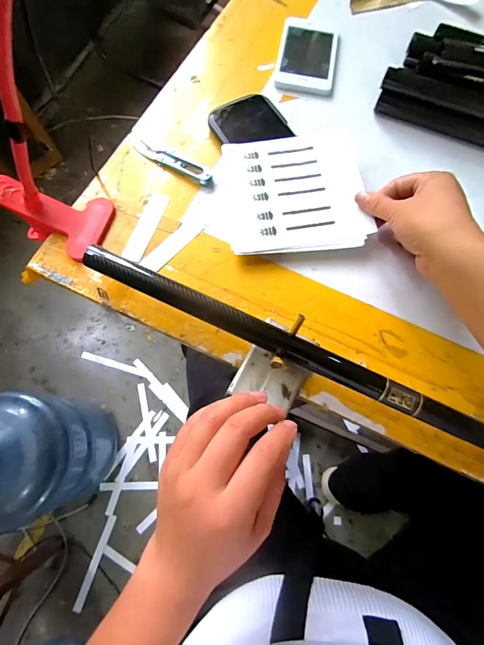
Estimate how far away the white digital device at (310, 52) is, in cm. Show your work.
Opposite edges: (305, 20), (296, 92)
Physical size ≈ 9.4 cm
Size in the image = √((305 - 296)² + (92 - 20)²) = 73 px
Focal length ≈ 330 px
Depth = focal length · physical size / size in the image = 330 · 9.4 / 73 = 42.5 cm
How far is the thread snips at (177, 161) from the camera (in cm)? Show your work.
Opposite edges: (133, 142), (213, 182)
Physical size ≈ 10.1 cm
Size in the image = √((213 - 133)² + (182 - 142)²) = 89 px
Depth = focal length · physical size / size in the image = 330 · 10.1 / 89 = 37.4 cm
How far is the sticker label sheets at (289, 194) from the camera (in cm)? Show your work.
Opposite edges: (223, 218), (373, 218)
Physical size ≈ 16.0 cm
Size in the image = 373 - 223 = 150 px
Depth = focal length · physical size / size in the image = 330 · 16.0 / 150 = 35.2 cm
